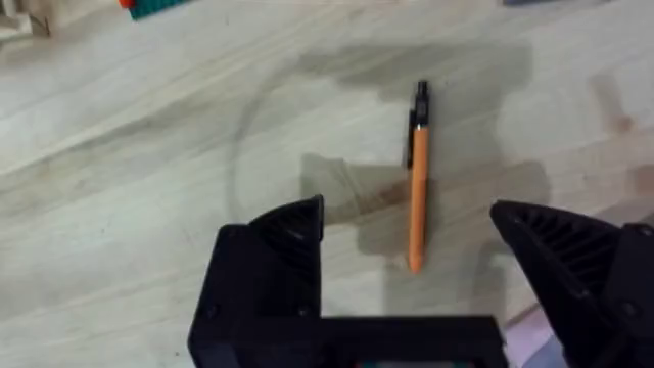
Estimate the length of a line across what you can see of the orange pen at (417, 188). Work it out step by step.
Actual span ≈ 15.0 cm
Opposite edges: (416, 273), (419, 82)
Apparent span = √((419 − 416)² + (273 − 82)²) = 191 px
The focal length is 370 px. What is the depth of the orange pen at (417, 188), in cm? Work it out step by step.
Depth = focal length × actual span / apparent span = 370 × 15.0 / 191 = 29.1 cm
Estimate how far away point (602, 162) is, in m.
0.273
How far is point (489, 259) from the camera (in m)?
0.296
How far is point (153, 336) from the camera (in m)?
0.357
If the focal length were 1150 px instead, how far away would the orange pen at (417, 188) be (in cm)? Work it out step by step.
Depth = focal length × actual span / apparent span = 1150 × 15.0 / 191 = 90.3 cm
